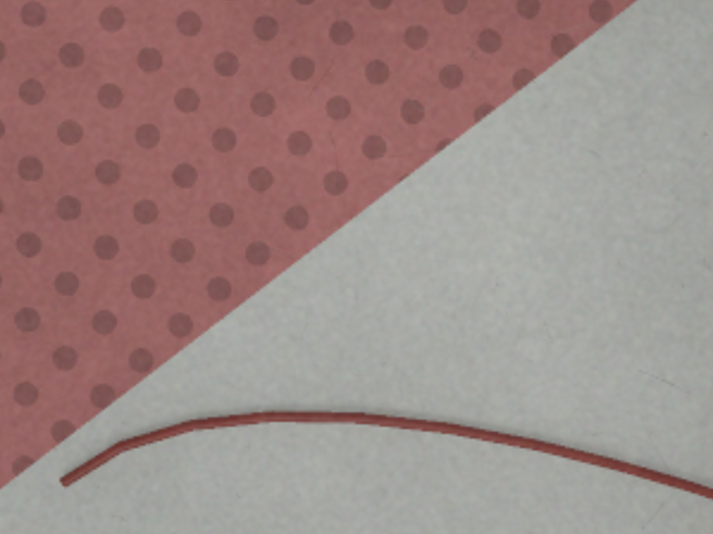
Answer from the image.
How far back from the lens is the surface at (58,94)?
around 318 mm

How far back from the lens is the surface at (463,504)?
around 331 mm

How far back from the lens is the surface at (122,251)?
around 322 mm

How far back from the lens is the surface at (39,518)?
around 328 mm

